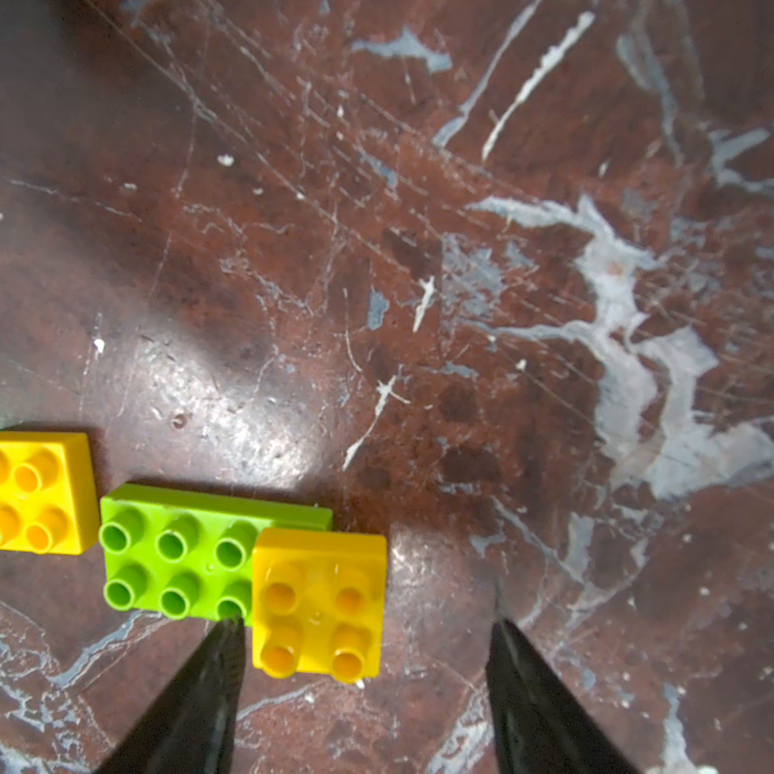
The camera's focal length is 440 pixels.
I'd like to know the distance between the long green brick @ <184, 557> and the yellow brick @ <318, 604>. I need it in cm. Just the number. 4.0
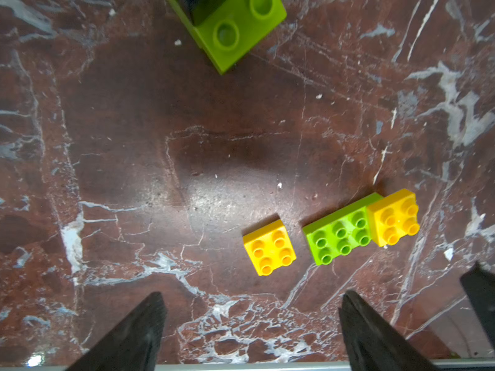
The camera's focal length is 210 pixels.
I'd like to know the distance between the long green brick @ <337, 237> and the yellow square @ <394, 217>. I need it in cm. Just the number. 4.2
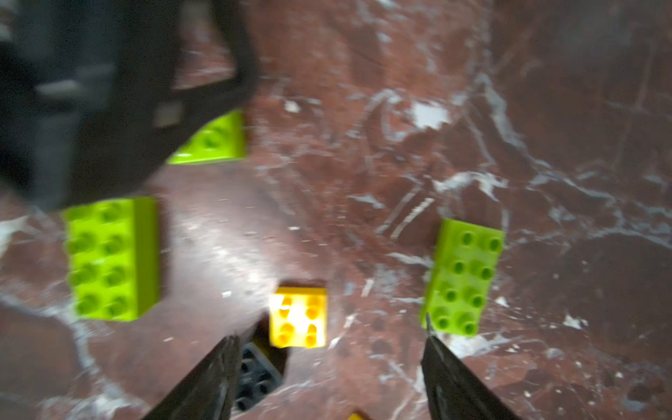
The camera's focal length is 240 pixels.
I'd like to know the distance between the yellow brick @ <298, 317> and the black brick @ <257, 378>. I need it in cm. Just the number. 3.9
